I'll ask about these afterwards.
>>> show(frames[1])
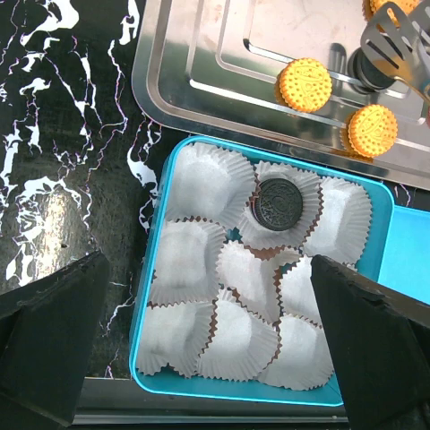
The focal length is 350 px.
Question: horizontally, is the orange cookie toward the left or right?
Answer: right

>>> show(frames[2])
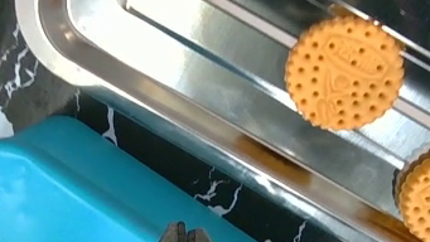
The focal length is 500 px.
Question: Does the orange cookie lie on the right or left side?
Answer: right

